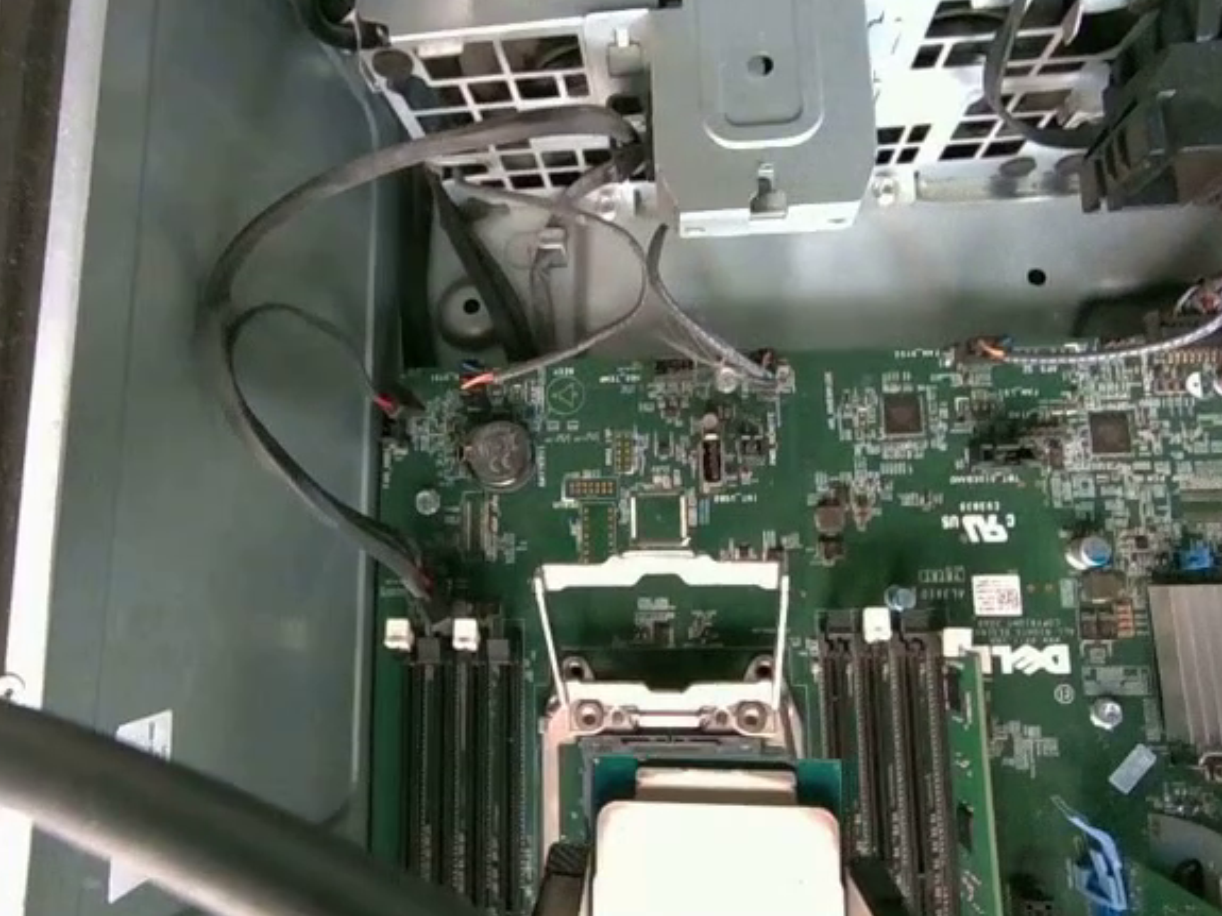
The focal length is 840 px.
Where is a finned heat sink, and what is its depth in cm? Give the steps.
Pixel: (1206, 659)
Edge pixels: (1203, 585), (1203, 755)
Span in the image = 755 - 585 = 170 px
Actual span ≈ 4.5 cm
Depth = focal length × actual span / span in the image = 840 × 4.5 / 170 = 22.2 cm
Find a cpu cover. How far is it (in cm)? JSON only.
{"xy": [664, 566], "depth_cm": 20.2}
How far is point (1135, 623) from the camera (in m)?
0.234
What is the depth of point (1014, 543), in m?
0.242
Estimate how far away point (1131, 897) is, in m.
0.208
